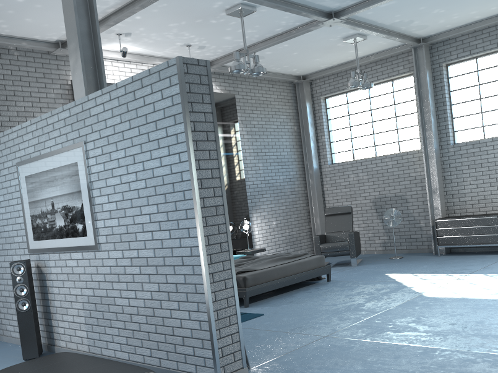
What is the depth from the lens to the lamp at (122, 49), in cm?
793.8
